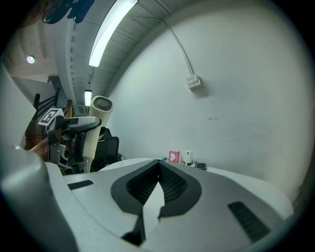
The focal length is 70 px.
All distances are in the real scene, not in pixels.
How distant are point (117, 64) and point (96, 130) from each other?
1.968 meters

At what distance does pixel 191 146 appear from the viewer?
0.502 m

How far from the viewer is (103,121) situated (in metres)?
0.203

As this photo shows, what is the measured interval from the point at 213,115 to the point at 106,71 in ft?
7.502

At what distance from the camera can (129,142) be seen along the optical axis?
1159mm

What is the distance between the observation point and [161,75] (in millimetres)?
628

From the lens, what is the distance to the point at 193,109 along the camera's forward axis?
48.0cm

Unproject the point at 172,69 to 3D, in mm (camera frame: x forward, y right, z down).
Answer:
(546, 124, -473)

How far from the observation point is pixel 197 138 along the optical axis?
47.5 centimetres

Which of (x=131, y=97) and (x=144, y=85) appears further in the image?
(x=131, y=97)

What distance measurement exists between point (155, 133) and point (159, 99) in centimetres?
33.2

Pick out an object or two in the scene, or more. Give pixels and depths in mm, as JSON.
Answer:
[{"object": "hair dryer", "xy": [92, 139], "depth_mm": 154}]

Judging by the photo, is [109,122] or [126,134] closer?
[126,134]

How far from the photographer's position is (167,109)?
0.621 metres

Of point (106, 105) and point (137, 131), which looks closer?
point (106, 105)

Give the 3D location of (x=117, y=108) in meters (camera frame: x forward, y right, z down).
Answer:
(1.455, -0.881, -0.336)

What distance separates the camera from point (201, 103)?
0.441 metres

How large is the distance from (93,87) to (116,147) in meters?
2.210
